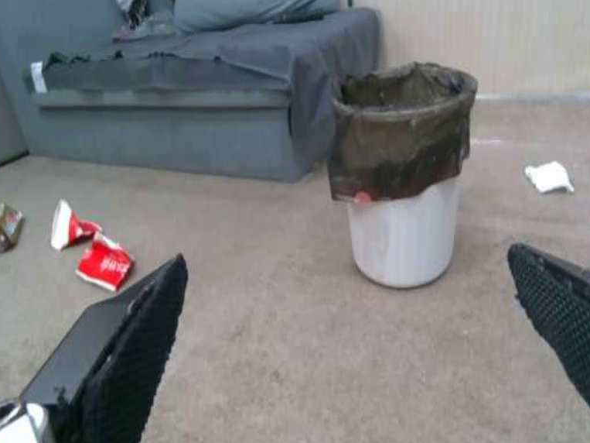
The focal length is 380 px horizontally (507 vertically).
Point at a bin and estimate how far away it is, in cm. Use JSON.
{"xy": [404, 229], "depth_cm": 63.7}
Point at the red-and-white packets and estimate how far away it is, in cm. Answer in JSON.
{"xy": [104, 262], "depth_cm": 83.8}
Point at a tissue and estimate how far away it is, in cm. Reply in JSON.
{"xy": [549, 177], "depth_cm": 93.0}
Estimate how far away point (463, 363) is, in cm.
56.3
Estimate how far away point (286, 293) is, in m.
0.731
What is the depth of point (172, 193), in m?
1.166
